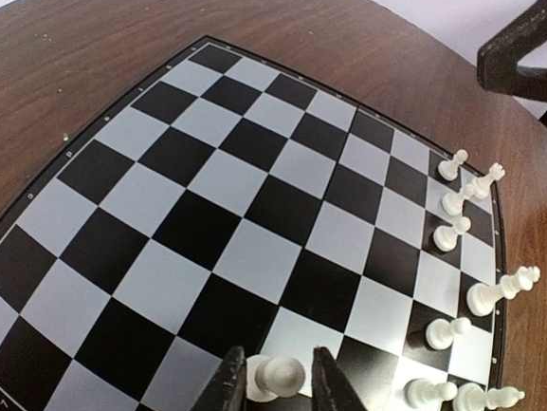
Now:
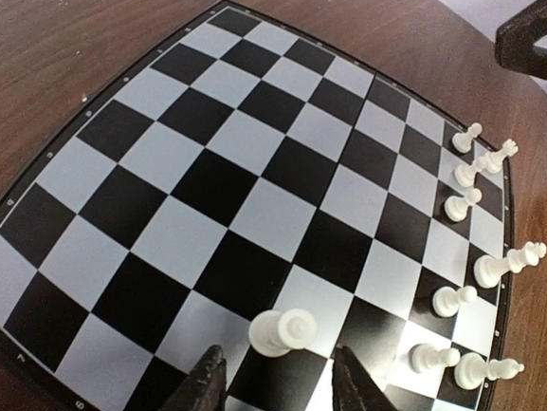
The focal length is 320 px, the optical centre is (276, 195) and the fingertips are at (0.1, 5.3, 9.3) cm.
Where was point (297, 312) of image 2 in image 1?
[286, 357]
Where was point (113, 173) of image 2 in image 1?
[93, 216]
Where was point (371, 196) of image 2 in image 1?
[357, 232]
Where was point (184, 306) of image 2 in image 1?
[168, 352]
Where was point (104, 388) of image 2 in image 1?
out of view
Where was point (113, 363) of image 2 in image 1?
[98, 409]
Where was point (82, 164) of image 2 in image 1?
[62, 206]
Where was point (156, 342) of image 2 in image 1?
[142, 389]
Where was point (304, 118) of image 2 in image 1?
[287, 155]
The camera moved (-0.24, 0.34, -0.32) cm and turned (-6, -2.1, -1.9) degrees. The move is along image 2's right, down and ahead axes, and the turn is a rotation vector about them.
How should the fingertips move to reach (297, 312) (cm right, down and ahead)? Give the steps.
Same point in image 1: (286, 357)
Lens distortion: too large to triangulate
Depth ≈ 9.2 cm
Right of the camera ≈ 0.6 cm
Down from the camera ≈ 3.5 cm
From the fingertips = (right, down, depth) − fingertips = (0.6, 3.5, 9.2) − (0.1, 5.3, 9.3) = (0.5, -1.8, -0.1) cm
Between the fingers? maybe
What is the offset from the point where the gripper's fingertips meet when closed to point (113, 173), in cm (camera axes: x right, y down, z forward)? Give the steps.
Same point in image 1: (93, 216)
Lens distortion: too large to triangulate
Depth ≈ 13.9 cm
Right of the camera ≈ -7.8 cm
Down from the camera ≈ -1.0 cm
From the fingertips = (right, down, depth) − fingertips = (-7.8, -1.0, 13.9) − (0.1, 5.3, 9.3) = (-7.9, -6.3, 4.6) cm
Between the fingers? no
